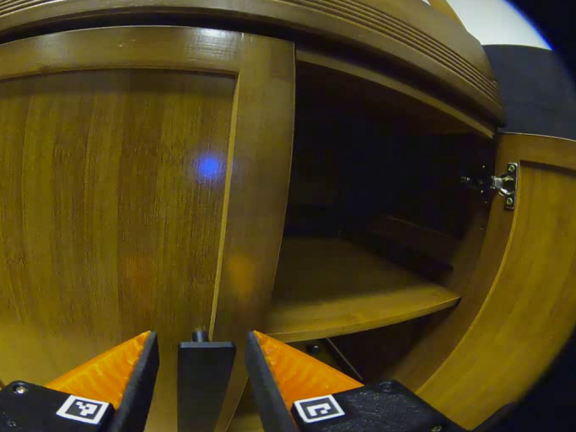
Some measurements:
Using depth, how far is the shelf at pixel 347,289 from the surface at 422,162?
around 232 mm

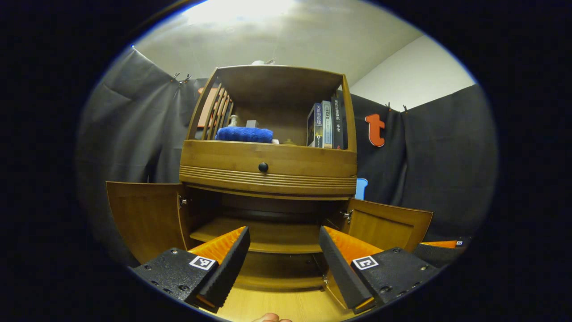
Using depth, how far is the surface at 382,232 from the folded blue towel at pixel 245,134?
around 455 mm

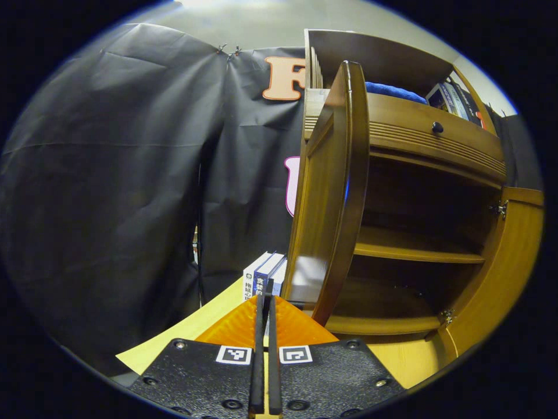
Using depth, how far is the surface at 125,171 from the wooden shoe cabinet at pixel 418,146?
around 703 mm

